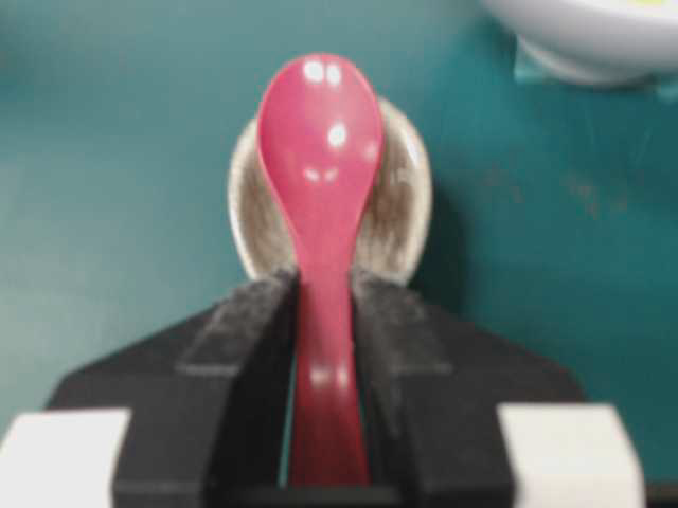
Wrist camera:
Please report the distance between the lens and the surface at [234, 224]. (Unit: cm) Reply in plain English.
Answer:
From where the picture was taken, the surface at [234, 224] is about 22.0cm away.
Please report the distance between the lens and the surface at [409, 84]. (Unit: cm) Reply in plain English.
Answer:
From where the picture was taken, the surface at [409, 84] is about 27.4cm away.
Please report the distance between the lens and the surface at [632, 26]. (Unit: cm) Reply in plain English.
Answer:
From where the picture was taken, the surface at [632, 26] is about 19.1cm away.
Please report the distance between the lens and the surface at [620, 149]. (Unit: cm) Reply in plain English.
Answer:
From where the picture was taken, the surface at [620, 149] is about 25.7cm away.
